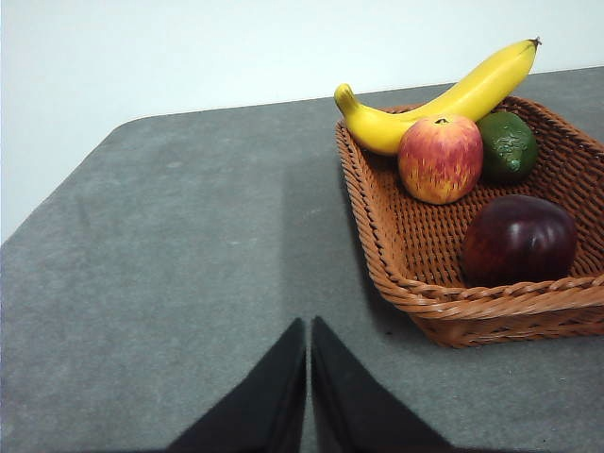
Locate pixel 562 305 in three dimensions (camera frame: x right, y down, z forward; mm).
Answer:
(118, 36, 201)

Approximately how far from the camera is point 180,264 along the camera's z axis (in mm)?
351

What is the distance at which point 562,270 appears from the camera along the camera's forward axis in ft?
0.81

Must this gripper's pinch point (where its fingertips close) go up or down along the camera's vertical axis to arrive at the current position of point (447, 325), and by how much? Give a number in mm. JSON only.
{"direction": "down", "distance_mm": 21}

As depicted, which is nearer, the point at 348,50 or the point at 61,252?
the point at 61,252

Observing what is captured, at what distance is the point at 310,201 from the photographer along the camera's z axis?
1.379 feet

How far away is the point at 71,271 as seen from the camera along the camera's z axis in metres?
0.36

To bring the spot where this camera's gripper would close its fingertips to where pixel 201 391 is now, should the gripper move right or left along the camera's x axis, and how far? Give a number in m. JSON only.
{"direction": "left", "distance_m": 0.063}

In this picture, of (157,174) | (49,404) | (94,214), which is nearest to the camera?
(49,404)

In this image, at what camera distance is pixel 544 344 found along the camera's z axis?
0.25 m

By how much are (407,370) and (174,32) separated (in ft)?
1.95

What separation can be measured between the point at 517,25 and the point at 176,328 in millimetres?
671

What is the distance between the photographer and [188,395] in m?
0.24

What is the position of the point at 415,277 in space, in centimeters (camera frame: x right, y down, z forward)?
(7.4, 3.5, 29.6)

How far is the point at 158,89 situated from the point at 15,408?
1.774 ft

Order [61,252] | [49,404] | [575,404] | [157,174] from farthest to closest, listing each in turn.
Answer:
[157,174] → [61,252] → [49,404] → [575,404]

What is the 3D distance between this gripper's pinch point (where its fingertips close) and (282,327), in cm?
16.6

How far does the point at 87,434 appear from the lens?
0.23 m

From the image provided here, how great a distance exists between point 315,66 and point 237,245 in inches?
16.35

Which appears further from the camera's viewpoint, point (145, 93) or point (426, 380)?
point (145, 93)

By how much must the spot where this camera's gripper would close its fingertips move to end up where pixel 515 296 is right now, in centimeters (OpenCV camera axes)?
(9.7, 0.3, 8.2)

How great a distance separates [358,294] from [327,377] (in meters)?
0.22

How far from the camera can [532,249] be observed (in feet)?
0.79

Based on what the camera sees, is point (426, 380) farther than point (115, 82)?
No

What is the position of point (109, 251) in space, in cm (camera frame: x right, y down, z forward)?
(-17.5, 2.1, 37.7)

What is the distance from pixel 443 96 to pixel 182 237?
27.5 cm

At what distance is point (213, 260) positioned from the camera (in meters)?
0.35
